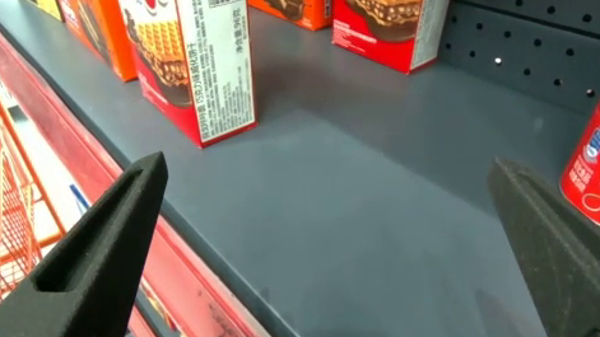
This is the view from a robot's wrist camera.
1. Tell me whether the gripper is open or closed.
Open
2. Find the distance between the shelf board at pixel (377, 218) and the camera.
In this image, the depth of the shelf board at pixel (377, 218) is roughly 9.4 in.
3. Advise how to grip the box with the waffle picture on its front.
Grip it gently by its opposite sides so the cardboard doesn't get crushed.
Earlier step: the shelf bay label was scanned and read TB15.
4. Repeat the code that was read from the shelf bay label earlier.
The shelf bay label read TB15.
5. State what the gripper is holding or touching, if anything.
Nothing
